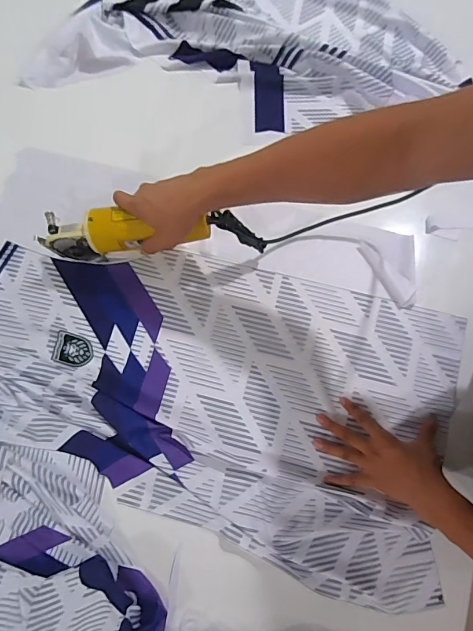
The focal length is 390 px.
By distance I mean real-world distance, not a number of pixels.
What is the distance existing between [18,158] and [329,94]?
1.812ft

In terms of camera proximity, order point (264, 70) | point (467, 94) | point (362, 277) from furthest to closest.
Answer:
point (264, 70) > point (362, 277) > point (467, 94)

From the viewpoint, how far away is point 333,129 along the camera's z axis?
0.434 meters

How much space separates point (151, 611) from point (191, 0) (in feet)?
3.264

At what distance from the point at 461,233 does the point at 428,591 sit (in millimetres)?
545

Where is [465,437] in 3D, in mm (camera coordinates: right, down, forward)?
(337, 184, 538)

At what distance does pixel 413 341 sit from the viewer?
23.54 inches

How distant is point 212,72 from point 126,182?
258mm

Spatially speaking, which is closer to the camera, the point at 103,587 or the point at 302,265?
the point at 103,587

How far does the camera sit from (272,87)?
773 millimetres

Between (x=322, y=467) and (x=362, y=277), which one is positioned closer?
(x=322, y=467)

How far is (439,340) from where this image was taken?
59.7 cm

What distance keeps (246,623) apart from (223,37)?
94.5 centimetres

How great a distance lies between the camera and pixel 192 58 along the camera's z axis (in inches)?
31.55

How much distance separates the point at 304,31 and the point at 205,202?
514 millimetres

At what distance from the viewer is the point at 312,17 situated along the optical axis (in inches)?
32.76

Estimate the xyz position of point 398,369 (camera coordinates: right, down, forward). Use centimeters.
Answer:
(24.7, 9.0, 58.1)

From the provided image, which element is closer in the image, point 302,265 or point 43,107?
point 302,265

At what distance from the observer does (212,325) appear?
620 mm

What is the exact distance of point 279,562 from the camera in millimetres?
476

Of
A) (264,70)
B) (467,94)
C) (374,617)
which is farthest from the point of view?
(264,70)

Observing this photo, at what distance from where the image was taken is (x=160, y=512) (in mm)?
519

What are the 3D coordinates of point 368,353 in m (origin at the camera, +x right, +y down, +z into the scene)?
(0.204, 0.067, 0.593)
